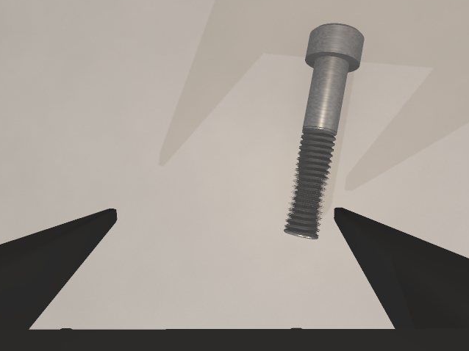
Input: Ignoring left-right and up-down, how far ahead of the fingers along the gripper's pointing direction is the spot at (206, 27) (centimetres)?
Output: The spot at (206, 27) is 4.8 cm ahead.
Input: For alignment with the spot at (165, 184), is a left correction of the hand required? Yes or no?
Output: yes
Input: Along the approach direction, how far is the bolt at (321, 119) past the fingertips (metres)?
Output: 0.006 m more.
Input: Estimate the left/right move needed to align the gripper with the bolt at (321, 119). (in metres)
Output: 0.042 m to the right, more or less.
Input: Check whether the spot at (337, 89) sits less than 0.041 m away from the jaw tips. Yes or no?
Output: no
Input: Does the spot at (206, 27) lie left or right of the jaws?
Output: It's left for the spot at (206, 27).
